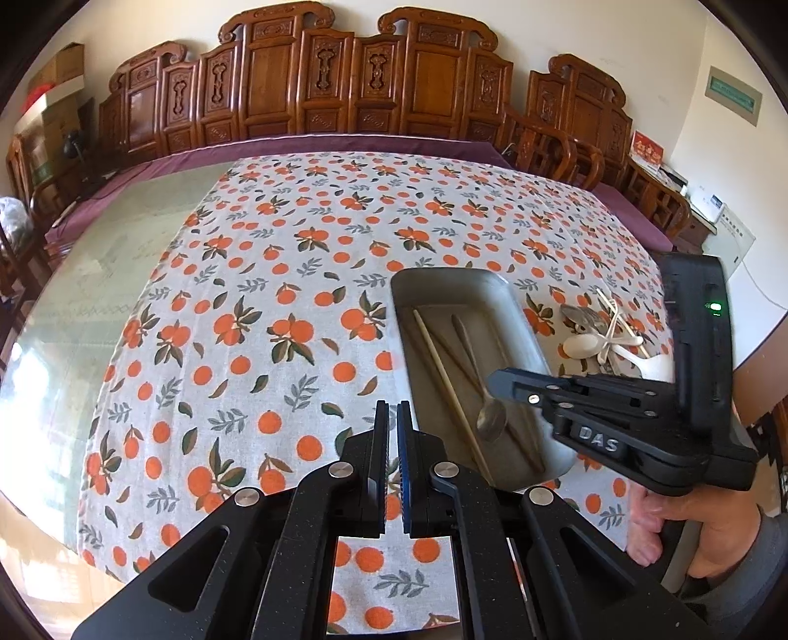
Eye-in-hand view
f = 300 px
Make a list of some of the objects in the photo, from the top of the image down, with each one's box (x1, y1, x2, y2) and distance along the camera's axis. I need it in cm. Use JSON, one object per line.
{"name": "purple seat cushion", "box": [46, 134, 509, 243], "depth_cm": 95.1}
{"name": "floral tablecloth", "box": [79, 153, 671, 633], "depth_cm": 27.6}
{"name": "purple seat cushion", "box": [592, 183, 674, 252], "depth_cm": 91.0}
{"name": "gray metal tray", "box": [389, 268, 575, 491], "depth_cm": 30.5}
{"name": "metal spoon", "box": [560, 304, 608, 335], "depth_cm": 33.4}
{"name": "wooden chopstick", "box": [412, 309, 494, 486], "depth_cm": 23.3}
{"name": "metal spoon", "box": [451, 314, 507, 442], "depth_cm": 24.9}
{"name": "white plastic spoon", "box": [563, 332, 643, 359], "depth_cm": 30.2}

